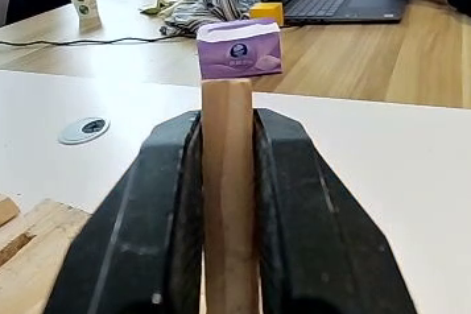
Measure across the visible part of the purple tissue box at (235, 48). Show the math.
Real span ~ 11.5 cm
Edges: (199, 53), (279, 44)
Span in the image = sqrt((279 - 199)**2 + (53 - 44)**2) = 81 px
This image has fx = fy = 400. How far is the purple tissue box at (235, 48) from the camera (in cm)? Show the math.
Depth = focal length * real span / span in the image = 400 * 11.5 / 81 = 56.8 cm
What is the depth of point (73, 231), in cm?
29.0
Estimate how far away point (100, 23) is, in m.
1.040
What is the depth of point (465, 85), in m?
0.484
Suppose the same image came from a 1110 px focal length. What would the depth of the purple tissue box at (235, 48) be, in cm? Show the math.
Depth = focal length * real span / span in the image = 1110 * 11.5 / 81 = 157.6 cm
